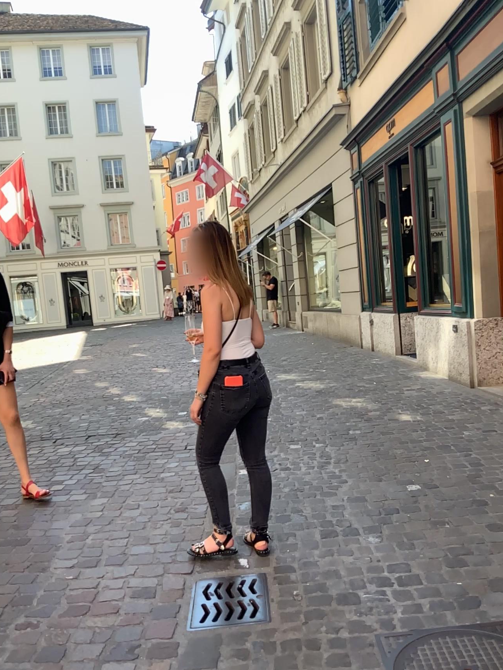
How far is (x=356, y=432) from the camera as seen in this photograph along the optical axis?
4.88 m

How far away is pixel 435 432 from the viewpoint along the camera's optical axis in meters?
4.65

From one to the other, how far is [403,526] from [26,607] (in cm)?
176

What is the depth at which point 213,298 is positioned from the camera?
9.28 ft

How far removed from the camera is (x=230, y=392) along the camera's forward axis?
2778 mm

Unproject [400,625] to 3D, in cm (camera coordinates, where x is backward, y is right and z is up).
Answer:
(-223, 54, -105)

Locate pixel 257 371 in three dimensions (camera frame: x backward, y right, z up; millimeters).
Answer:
(-2878, 27, -170)

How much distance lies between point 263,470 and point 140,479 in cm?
145

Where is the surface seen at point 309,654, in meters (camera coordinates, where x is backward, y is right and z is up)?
(-2.11, 0.20, -1.09)

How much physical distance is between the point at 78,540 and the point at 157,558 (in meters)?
0.52

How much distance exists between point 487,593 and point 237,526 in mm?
1297

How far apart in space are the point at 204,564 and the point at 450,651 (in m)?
1.18

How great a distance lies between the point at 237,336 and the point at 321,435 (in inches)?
92.0

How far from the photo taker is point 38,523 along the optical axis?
350 cm

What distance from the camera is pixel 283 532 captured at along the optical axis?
10.3 feet

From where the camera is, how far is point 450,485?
3.56 metres

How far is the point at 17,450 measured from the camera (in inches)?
152

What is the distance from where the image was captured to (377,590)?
248 cm
